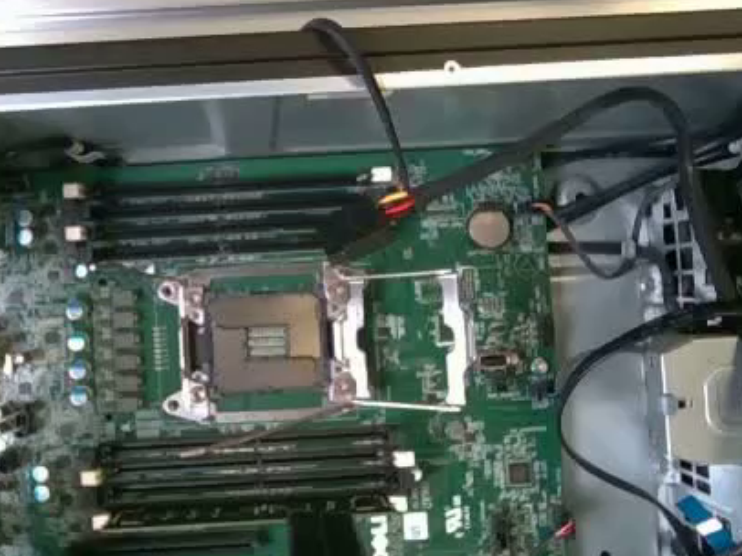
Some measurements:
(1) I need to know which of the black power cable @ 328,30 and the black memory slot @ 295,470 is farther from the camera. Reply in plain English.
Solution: Looks like the black memory slot.
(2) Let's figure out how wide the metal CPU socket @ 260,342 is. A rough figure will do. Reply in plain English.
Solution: Looks like 5 centimeters.
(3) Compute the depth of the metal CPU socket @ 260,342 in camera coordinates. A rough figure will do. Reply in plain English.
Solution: Close to 36 centimeters.
